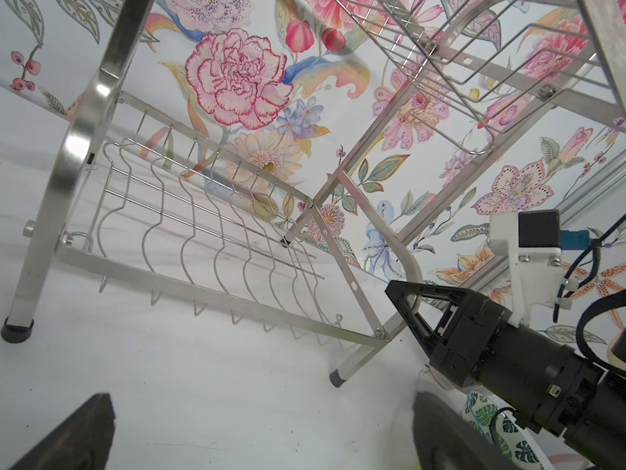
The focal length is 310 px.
Compute the norm of the vector from point 328,65 to point 376,101. Report lengths in centimetres. Return JSON.
Answer: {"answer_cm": 10.7}
does point 349,428 exceed 72 centimetres in distance from the camera
Return JSON.
Answer: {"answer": false}
How far does point 376,101 lie from the point of view of this shot (centimetres)? Return JSON.
Answer: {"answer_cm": 55.3}
Please estimate how far point 510,27 lies from point 56,382. Report lengths in centimetres. Return JSON.
Answer: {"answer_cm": 72.1}
Give me the range from the camera to point 56,382. Report lengths in centimetres. Return JSON.
Answer: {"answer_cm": 17.4}
Compute the depth of point 94,441 in camera coordinates. Report lengths in centimetres. Return JSON.
Answer: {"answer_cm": 7.6}
At what distance from the camera does point 410,464 appear (centimetres)? Return JSON.
Answer: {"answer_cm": 36.1}
